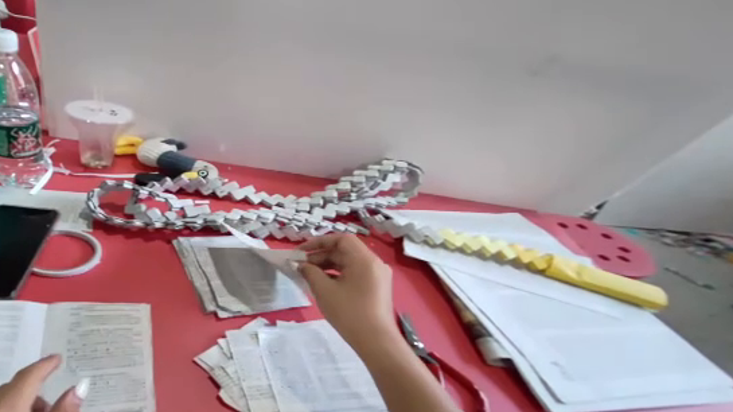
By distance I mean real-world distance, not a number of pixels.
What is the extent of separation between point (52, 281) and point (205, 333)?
168mm

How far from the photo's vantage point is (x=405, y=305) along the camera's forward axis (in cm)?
53.4

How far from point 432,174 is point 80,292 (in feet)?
2.03

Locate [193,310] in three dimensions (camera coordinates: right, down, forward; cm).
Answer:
(-15.8, 13.4, 38.0)

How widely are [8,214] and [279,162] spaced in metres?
0.43

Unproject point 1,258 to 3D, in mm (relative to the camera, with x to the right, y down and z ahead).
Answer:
(-454, 80, 419)

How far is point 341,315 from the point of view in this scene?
1.080 feet

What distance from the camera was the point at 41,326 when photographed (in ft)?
0.93

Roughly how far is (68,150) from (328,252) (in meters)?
0.44

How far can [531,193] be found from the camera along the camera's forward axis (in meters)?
0.89

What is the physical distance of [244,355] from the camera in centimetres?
35.8

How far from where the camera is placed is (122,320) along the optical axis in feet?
1.04

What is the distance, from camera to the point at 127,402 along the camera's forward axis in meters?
0.25

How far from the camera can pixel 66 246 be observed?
0.37 m

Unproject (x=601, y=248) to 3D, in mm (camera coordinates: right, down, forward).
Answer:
(587, 170, 1504)

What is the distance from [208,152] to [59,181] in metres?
0.24

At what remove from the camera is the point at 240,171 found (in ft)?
2.18
